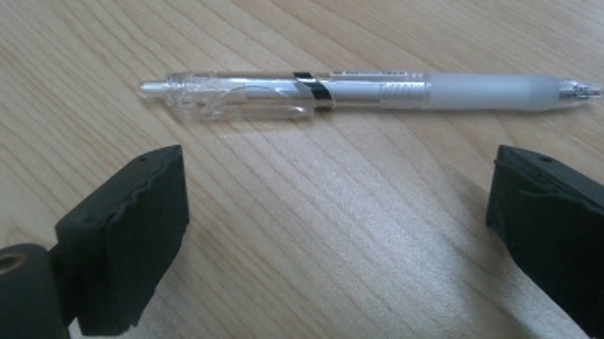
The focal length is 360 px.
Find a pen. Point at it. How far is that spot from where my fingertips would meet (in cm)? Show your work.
Where the fingertips would meet: pixel (333, 161), depth ≈ 11.2 cm
Pen: pixel (204, 96), depth ≈ 11.7 cm
Ahead = object depth - fingertip depth = 11.7 - 11.2 = 0.5 cm
Right of the fingertips ≈ -4.2 cm
Down from the fingertips ≈ -2.1 cm
Straight-line distance = √(ahead² + right² + down²) = √(0.5² + (-4.2)² + (-2.1)²) = 4.7 cm
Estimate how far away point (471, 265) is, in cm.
9.6
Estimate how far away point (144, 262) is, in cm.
7.0
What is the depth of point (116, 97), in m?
0.130
